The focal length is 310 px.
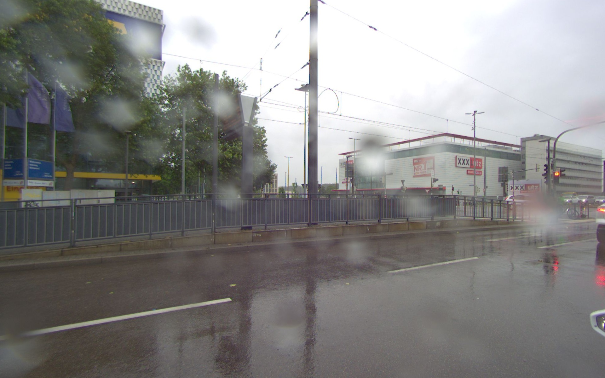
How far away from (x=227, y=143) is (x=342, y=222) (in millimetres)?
34414

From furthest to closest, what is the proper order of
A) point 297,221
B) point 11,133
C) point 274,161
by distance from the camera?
point 274,161
point 11,133
point 297,221

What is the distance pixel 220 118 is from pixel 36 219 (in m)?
5.23

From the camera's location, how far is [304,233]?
9052mm

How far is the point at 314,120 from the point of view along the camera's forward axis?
9860 millimetres

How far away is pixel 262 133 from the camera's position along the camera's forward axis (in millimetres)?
41536

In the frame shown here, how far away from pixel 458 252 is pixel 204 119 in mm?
33320

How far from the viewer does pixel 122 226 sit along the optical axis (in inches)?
268

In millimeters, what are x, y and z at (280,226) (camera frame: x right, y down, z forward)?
(-661, 935, 8612)

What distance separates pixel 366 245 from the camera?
396 inches

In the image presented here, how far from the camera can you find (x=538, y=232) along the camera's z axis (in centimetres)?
2080

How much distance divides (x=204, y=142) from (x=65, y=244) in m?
32.8

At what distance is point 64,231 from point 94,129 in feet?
93.4

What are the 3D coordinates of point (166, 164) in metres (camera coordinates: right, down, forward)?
(-16.23, -2.97, 36.42)

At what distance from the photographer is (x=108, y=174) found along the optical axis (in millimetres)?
47312

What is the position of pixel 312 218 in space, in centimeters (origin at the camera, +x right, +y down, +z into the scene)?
(23, 78, 936)

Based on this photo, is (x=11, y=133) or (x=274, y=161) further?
(x=274, y=161)

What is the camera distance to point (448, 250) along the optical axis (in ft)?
42.0

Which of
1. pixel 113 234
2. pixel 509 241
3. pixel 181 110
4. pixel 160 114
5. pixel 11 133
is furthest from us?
pixel 160 114

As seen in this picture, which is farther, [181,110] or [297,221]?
[297,221]

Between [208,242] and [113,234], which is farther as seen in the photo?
[208,242]

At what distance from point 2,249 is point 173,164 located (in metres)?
32.8

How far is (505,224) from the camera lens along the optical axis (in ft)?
46.1
